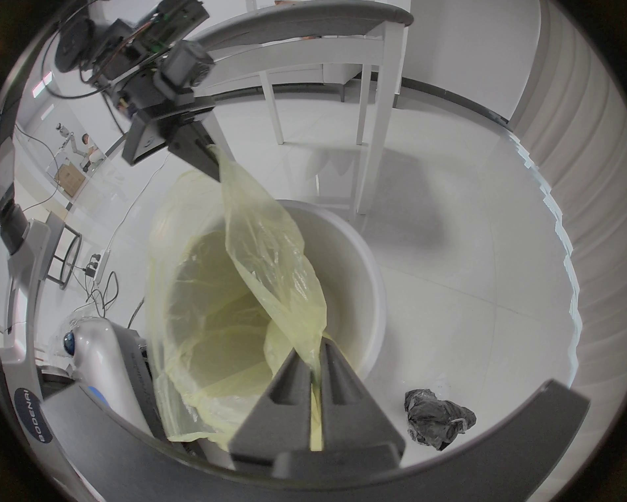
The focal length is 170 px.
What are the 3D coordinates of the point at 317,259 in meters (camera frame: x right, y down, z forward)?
(0.006, 0.013, 0.245)

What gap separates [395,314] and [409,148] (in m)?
0.670

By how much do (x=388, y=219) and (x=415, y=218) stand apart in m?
0.086

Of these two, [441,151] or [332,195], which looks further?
[441,151]

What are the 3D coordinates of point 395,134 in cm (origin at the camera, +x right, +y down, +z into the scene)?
(38.2, -54.2, 65.6)

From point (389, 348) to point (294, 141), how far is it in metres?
0.810

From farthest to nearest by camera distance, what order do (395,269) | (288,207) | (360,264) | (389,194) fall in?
(389,194) → (395,269) → (288,207) → (360,264)

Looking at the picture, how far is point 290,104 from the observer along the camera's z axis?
2.964 ft

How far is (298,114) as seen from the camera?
80.9 cm

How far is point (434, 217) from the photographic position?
44.8 centimetres

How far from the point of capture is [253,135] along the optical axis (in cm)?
74.1

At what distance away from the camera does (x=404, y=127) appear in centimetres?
68.6

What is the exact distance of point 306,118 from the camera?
0.771 metres

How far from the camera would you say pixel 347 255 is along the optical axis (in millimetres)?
182

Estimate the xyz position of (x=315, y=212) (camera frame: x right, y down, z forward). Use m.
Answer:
(0.002, -0.042, 0.185)

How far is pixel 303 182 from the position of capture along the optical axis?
54.6 cm

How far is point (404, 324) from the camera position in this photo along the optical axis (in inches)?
13.23

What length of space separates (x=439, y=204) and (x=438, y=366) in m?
0.466

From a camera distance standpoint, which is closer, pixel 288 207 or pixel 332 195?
pixel 288 207

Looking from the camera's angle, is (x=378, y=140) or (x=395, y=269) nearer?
(x=378, y=140)

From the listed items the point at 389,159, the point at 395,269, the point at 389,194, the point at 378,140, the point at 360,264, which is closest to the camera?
the point at 360,264

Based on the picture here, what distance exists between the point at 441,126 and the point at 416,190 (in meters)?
0.694

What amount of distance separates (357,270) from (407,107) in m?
1.289
